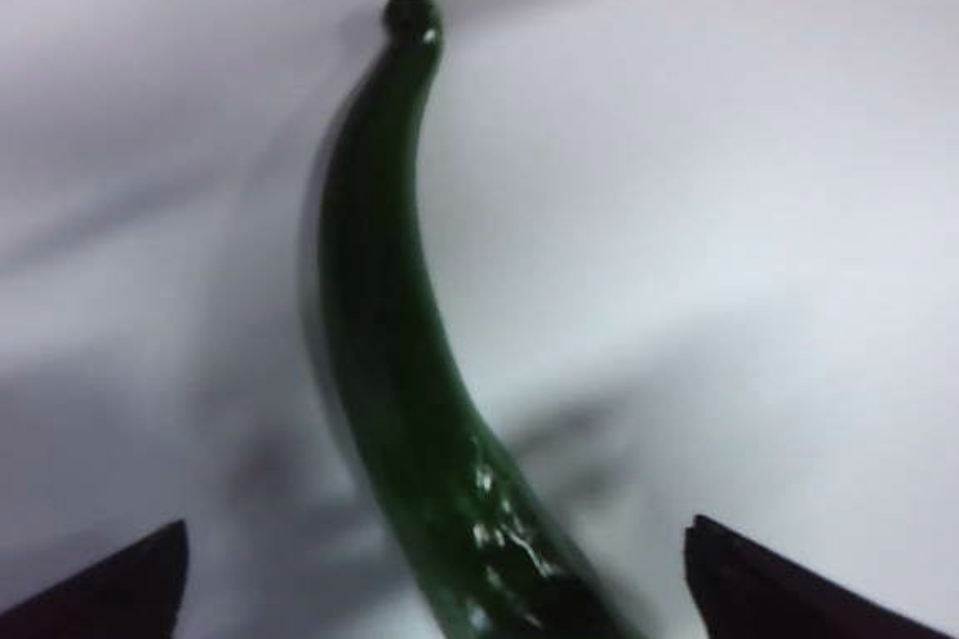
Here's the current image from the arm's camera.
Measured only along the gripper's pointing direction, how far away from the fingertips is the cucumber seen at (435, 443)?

0.008 metres.

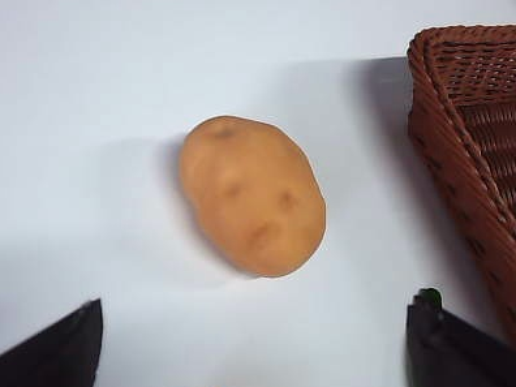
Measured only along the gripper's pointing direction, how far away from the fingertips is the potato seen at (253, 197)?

0.158 metres.

